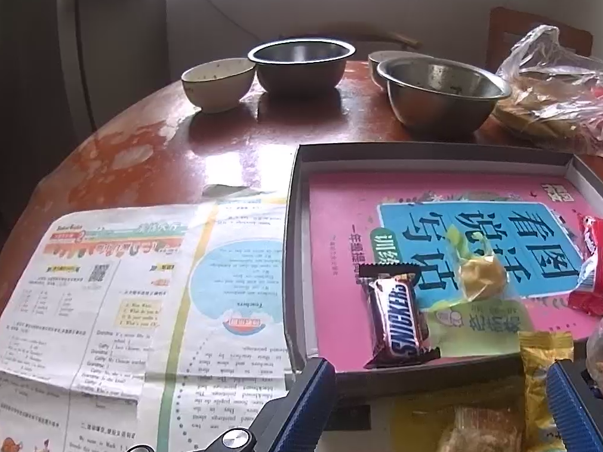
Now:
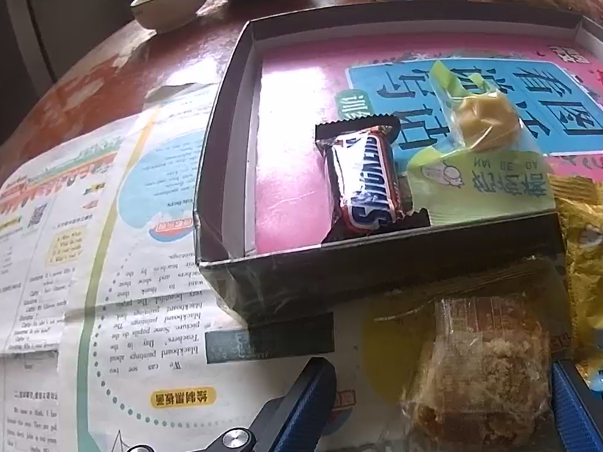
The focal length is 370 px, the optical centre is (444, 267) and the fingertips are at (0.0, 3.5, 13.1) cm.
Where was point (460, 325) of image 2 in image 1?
[468, 424]
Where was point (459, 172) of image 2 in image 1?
[460, 315]
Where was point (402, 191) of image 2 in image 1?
[423, 332]
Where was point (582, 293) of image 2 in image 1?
[533, 406]
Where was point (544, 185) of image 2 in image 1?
[519, 326]
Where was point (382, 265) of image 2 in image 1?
[408, 382]
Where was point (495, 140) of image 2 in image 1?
[487, 293]
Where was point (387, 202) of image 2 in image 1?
[414, 340]
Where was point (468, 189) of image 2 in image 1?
[466, 328]
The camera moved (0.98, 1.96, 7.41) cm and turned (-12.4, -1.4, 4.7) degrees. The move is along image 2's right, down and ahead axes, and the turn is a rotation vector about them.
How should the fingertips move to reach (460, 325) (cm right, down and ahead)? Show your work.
Match in image 1: (468, 424)
Lens distortion: too large to triangulate
Depth by eye ≈ 11.0 cm
Right of the camera = (x − centre x) × depth / focal length = (460 − 444) × 11.0 / 370 = 0.5 cm
Down from the camera = (y − centre y) × depth / focal length = (325 − 267) × 11.0 / 370 = 1.7 cm
From the fingertips = (right, down, depth) − fingertips = (0.5, 1.7, 11.0) − (0.0, 3.5, 13.1) = (0.5, -1.8, -2.1) cm
Between the fingers? no
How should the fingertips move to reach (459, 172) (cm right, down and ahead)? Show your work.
Match in image 1: (460, 315)
Lens distortion: small
Corrected for the turn = (460, 315) rotated by (12.4, 1.4, -4.7) degrees = (470, 233)
Disparity in y = 233 − 172 = 61 px
Pixels from centre = 233 − 267 = -34 px
Depth = (focal length × move down − pixels from centre × move ahead) / disparity = (370 × 1.96 − (-34) × 7.41) / 61 = (725.2 − (-251.94)) / 61 = 977.14 / 61 = 16.0 cm
Right of the camera = (x − centre x) × depth / focal length = (459 − 444) × 16.0 / 370 = 0.6 cm
Down from the camera = (y − centre y) × depth / focal length = (172 − 267) × 16.0 / 370 = -4.1 cm
From the fingertips = (right, down, depth) − fingertips = (0.6, -4.1, 16.0) − (0.0, 3.5, 13.1) = (0.6, -7.6, 2.9) cm
Between the fingers? no
